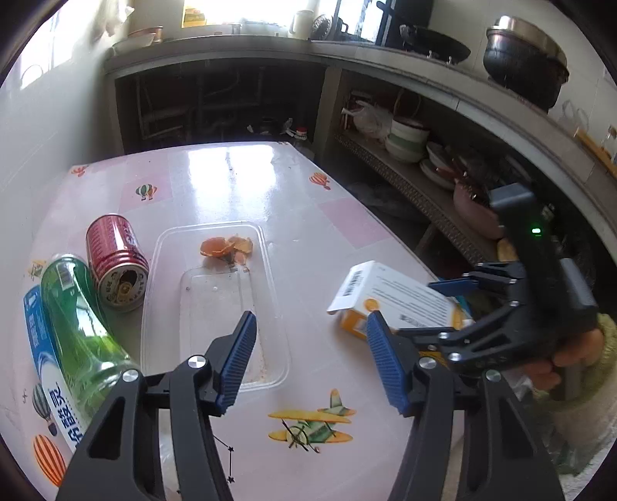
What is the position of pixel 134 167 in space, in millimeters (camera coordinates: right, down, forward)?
(-348, -182, 350)

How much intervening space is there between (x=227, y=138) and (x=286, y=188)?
1.196 meters

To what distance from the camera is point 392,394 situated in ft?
0.243

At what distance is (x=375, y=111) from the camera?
0.820 metres

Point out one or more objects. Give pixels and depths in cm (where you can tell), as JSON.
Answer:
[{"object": "green bottle", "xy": [80, 331]}, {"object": "blue tube", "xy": [50, 370]}, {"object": "clear plastic tray", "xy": [216, 304]}, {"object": "red can", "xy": [115, 265], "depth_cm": 15.0}]

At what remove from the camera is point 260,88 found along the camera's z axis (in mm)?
1071

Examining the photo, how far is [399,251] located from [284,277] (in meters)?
0.160

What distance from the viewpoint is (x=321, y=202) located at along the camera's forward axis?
345mm

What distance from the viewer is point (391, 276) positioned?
0.216m

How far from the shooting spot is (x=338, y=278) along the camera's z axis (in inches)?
10.00

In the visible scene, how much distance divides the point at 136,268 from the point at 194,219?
12.5 cm

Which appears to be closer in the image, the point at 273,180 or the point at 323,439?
the point at 323,439

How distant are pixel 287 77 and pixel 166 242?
4.331 feet

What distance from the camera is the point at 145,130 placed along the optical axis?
3.412ft

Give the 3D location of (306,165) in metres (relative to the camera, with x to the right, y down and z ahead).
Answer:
(-0.004, -0.174, 0.418)

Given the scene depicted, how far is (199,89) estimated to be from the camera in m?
0.951

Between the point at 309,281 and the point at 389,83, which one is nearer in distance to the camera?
the point at 309,281

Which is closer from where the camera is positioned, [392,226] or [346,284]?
[346,284]
